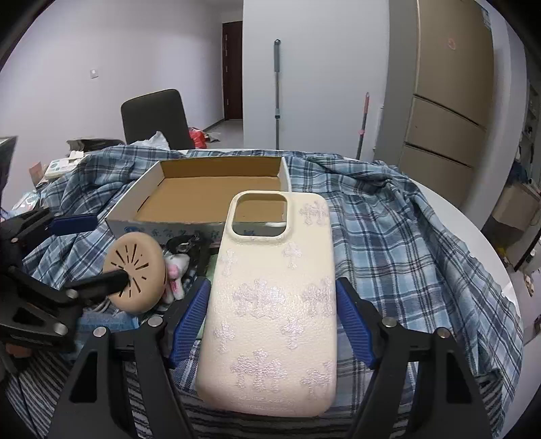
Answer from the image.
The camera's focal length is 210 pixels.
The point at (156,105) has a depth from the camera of 836 mm.
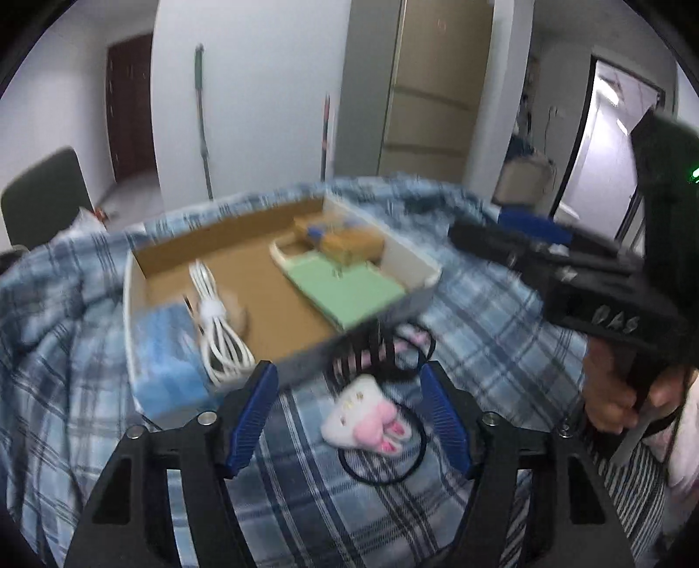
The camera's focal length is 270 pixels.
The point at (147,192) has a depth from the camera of 2260 mm.
